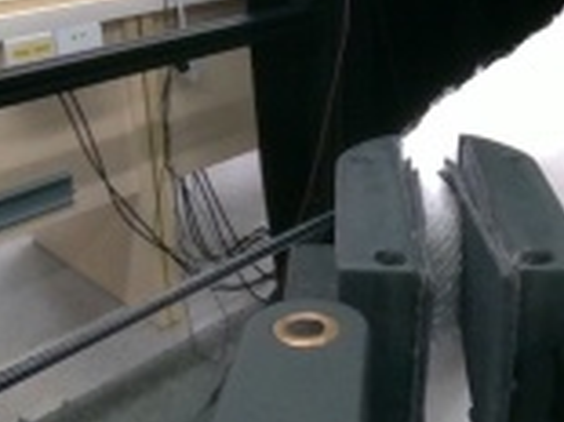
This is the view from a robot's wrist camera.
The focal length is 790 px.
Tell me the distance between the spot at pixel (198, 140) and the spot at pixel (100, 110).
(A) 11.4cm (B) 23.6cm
B
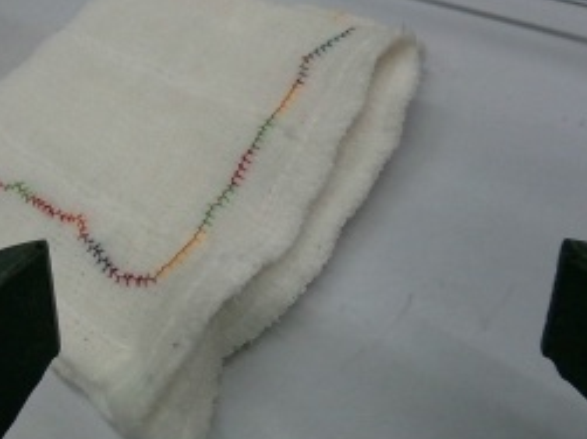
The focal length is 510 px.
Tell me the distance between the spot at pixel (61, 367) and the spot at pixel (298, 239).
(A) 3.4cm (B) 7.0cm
B
